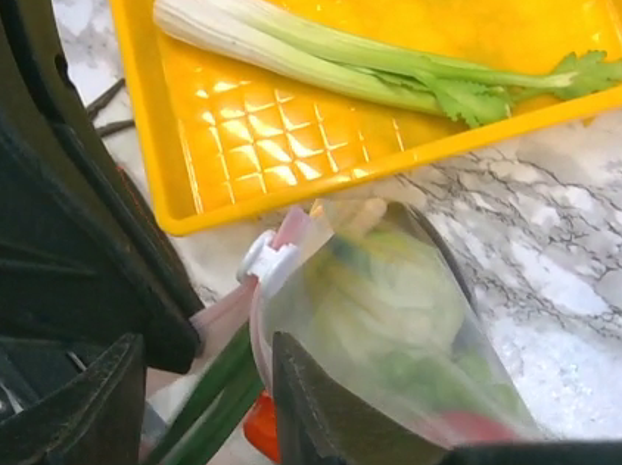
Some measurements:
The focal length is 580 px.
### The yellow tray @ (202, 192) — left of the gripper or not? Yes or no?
Yes.

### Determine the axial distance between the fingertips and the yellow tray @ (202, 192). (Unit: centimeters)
27.9 centimeters.

